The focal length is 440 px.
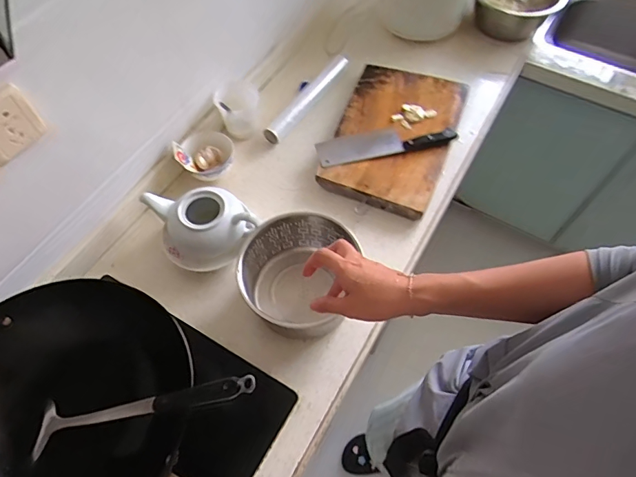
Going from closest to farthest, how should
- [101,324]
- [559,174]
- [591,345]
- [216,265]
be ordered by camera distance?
[591,345] < [101,324] < [216,265] < [559,174]

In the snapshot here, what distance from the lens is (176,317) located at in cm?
79.1

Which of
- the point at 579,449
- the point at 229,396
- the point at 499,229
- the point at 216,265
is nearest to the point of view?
the point at 579,449

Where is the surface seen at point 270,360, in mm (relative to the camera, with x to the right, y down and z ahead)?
(-84, 216, 779)

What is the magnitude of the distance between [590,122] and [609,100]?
0.08 metres

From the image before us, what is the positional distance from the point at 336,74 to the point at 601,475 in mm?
1029

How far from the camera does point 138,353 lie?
62.8cm

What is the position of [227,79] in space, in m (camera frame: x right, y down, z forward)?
(-0.190, -0.335, 0.926)

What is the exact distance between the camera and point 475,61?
1.25 m

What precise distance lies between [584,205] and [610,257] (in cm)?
122.4

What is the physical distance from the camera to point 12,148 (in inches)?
24.08

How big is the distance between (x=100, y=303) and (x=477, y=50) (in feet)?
3.71

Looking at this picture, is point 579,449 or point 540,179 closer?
point 579,449

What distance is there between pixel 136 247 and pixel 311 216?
0.35 m

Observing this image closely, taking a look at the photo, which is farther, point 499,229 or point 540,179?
point 499,229

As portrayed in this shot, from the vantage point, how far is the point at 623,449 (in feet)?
0.71

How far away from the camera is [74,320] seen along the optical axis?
604 mm

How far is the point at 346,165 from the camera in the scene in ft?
3.04

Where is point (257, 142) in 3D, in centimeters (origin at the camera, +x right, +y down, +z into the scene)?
(-14.0, -22.2, 101.1)

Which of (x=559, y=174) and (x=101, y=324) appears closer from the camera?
(x=101, y=324)

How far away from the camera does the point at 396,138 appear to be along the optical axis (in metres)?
0.98

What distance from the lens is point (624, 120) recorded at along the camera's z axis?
112.4 cm

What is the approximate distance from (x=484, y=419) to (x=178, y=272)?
0.63 metres
